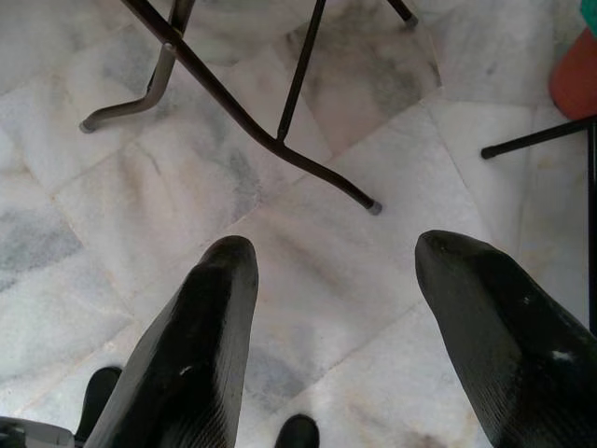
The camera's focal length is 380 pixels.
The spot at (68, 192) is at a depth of 29.7 inches.
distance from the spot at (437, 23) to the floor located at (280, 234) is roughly 24.6 inches
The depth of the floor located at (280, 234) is 28.4 inches.
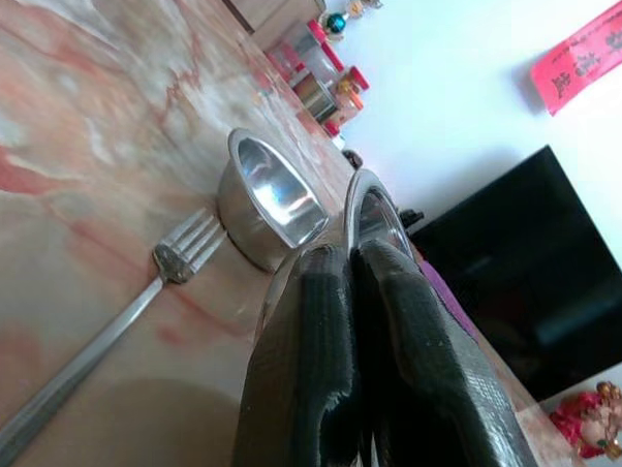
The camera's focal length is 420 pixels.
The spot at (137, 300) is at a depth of 6.7 inches.
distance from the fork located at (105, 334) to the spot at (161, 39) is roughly 13.0 inches
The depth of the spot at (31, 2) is 9.6 inches.
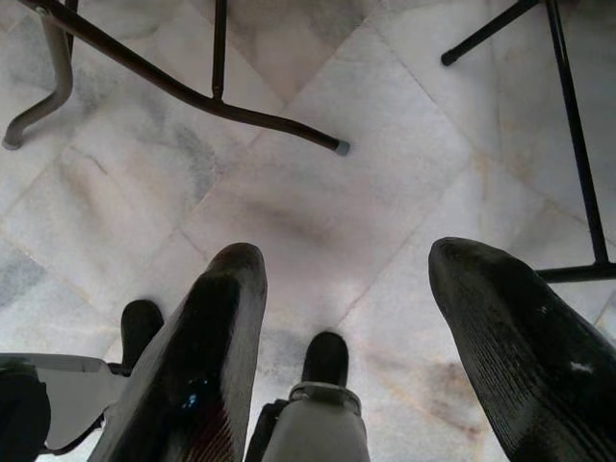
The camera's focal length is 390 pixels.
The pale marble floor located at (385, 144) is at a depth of 27.4 inches.
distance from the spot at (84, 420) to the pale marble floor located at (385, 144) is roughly 23.1 inches
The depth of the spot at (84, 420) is 15.1 inches.
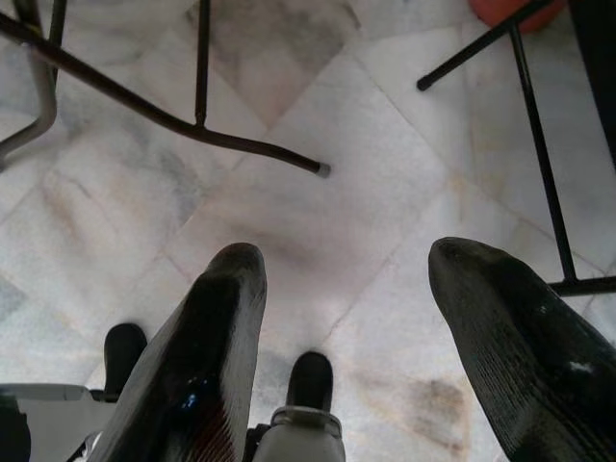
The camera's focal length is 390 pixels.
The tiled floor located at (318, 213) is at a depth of 27.5 inches.
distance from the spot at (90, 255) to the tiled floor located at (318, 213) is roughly 16.2 inches
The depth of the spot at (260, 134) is 29.0 inches.
